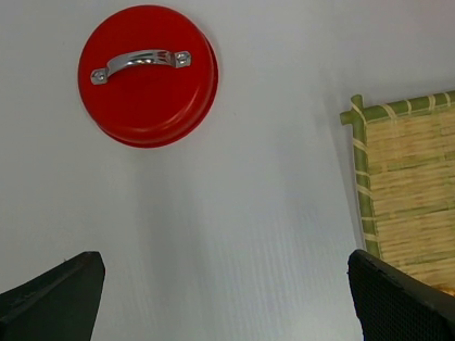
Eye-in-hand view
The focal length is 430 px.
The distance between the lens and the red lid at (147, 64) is 30.1 cm.
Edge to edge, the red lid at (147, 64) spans 10.3 cm.
